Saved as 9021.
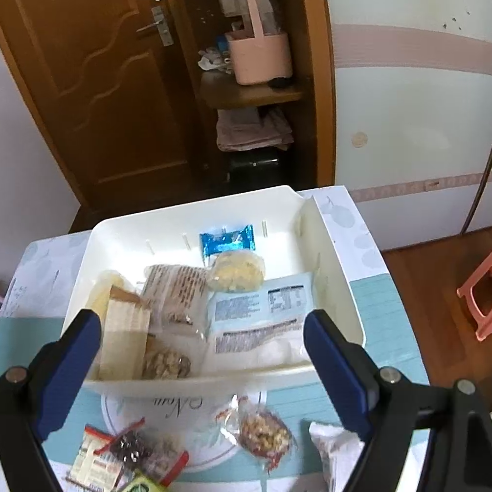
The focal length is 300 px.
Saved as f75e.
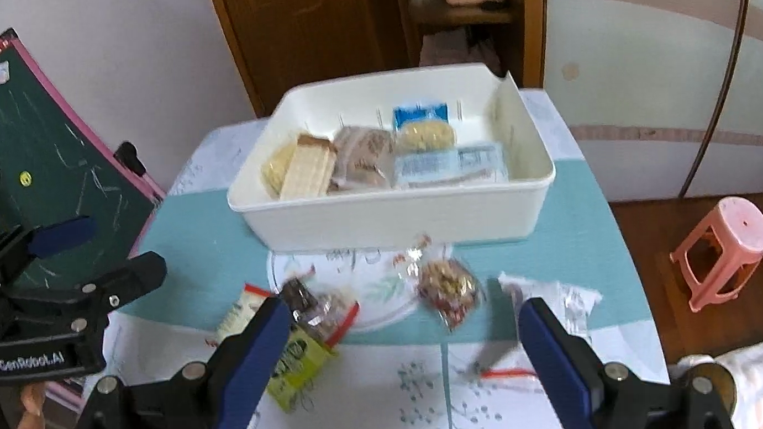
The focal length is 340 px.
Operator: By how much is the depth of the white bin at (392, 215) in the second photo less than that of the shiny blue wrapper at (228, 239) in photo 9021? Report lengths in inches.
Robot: 4.8in
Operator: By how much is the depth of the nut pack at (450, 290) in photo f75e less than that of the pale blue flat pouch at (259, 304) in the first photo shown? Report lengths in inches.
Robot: 2.5in
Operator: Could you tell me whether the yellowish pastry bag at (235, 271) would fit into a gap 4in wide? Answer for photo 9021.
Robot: yep
